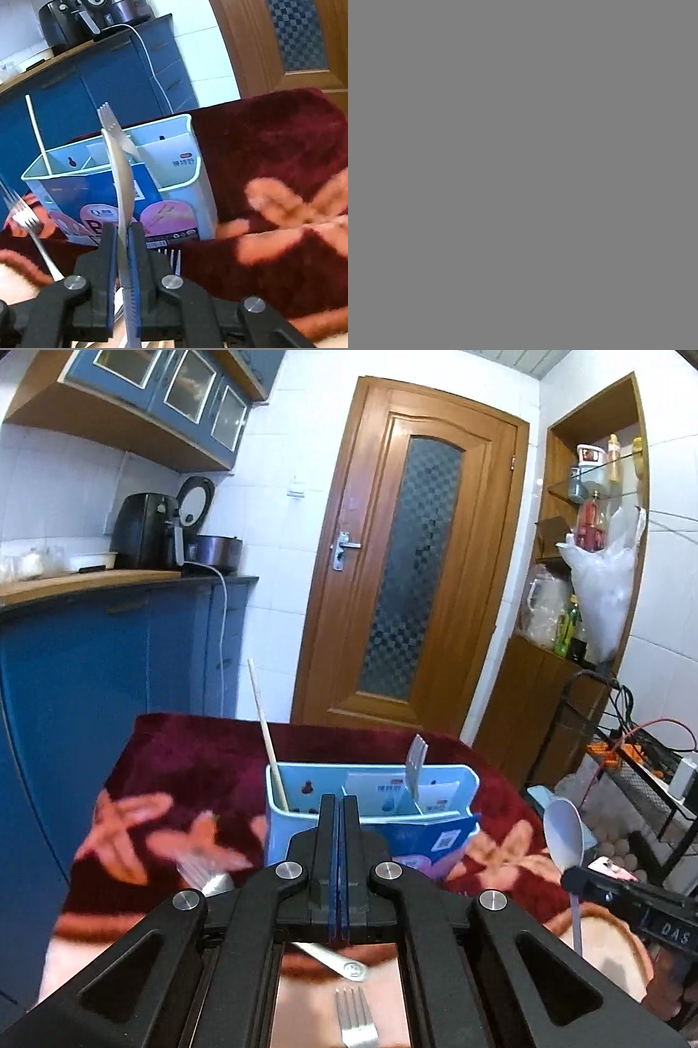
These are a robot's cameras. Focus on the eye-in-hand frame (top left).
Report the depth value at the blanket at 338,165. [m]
0.274m
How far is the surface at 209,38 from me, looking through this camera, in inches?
54.1in
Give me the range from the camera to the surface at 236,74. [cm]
141.9cm
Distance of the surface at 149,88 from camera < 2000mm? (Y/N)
Y
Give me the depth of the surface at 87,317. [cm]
6.8cm
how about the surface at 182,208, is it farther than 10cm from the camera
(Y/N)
Y
